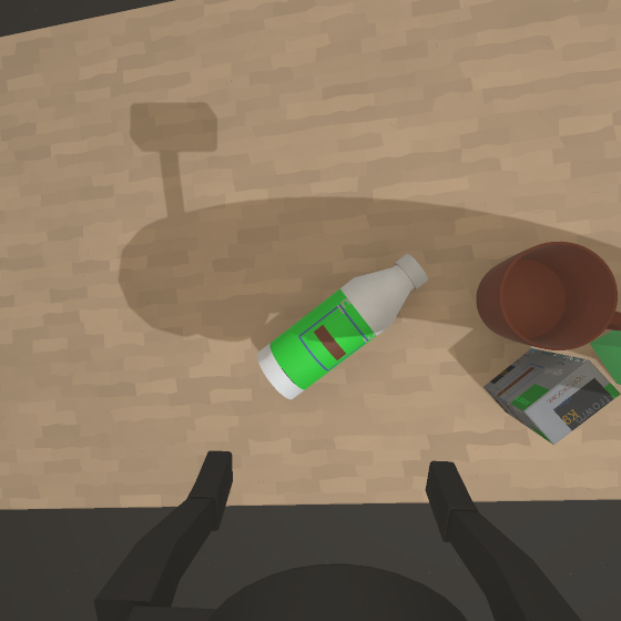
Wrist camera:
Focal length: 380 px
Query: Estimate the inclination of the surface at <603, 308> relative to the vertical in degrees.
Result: 1
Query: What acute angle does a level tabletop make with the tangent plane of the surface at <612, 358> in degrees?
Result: 90
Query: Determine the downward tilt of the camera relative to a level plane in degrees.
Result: 82
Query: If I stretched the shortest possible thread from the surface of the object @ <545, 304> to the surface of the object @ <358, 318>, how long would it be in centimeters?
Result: 5
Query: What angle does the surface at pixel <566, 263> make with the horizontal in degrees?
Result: 87
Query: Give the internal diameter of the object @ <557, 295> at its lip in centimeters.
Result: 8
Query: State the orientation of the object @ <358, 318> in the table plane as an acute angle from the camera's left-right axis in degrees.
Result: 38
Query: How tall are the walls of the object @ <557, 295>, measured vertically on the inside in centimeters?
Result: 6
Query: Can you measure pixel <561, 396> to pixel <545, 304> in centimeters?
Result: 11
